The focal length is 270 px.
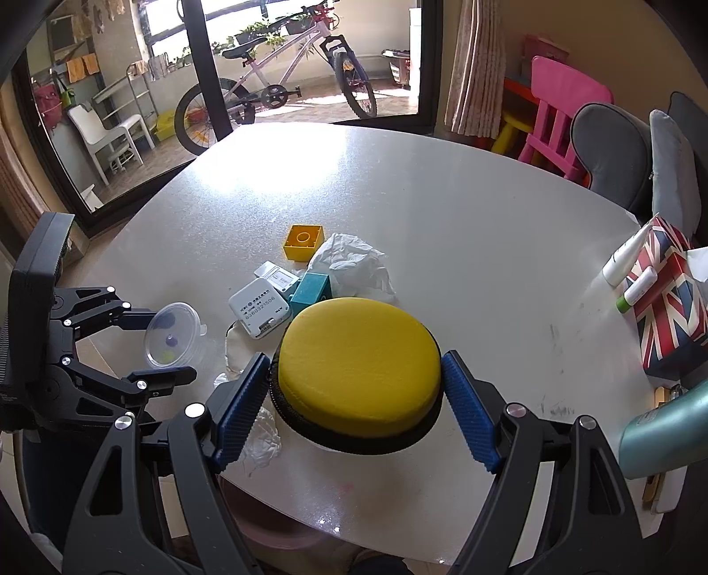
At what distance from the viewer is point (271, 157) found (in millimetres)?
405

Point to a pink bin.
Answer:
(265,531)

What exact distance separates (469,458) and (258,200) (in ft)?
1.19

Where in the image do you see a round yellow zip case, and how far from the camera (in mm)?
(358, 362), 104 mm

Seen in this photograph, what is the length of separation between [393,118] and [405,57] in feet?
3.66

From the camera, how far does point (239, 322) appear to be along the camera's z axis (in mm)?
209

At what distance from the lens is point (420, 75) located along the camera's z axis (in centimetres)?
107.4

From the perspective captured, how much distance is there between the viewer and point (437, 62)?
3.249 feet

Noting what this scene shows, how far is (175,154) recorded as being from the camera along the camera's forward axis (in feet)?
5.14

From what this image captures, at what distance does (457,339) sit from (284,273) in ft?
0.52

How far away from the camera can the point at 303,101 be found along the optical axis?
1.88 metres

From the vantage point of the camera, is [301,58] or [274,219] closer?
[274,219]

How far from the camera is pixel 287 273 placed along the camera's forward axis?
0.759 feet

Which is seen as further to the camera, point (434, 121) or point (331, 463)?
point (434, 121)

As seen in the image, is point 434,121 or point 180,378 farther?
point 434,121

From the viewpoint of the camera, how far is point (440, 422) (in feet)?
0.56

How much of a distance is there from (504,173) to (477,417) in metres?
0.40

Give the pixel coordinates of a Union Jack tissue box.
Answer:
[667, 309]

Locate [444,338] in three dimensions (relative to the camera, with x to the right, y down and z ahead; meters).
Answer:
(0.073, 0.041, 0.209)

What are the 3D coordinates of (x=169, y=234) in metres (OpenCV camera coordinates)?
(-0.261, -0.074, 0.314)
